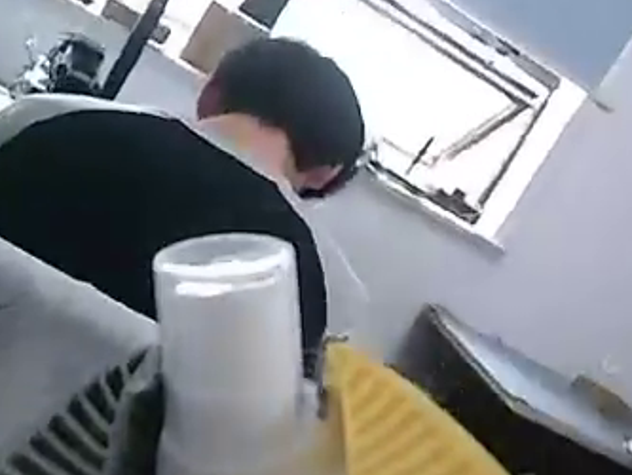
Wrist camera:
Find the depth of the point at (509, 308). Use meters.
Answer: The distance between the lens and the point at (509, 308) is 2.59 metres.
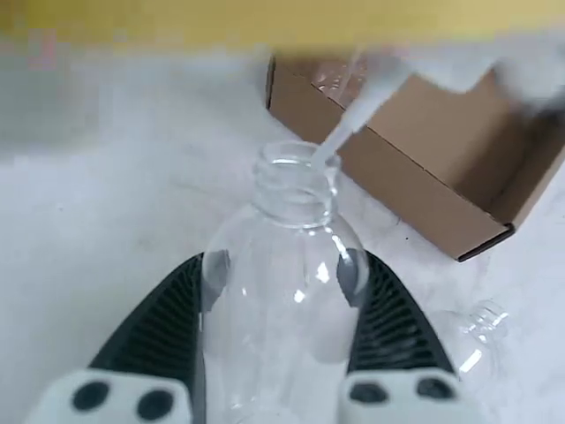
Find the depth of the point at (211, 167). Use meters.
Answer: The distance between the lens and the point at (211, 167) is 0.25 metres.
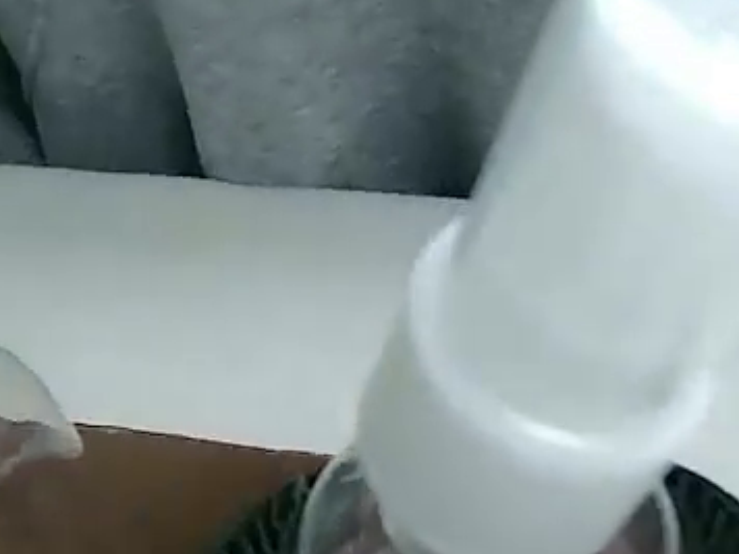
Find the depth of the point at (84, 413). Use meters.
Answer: The distance between the lens and the point at (84, 413) is 0.29 metres.
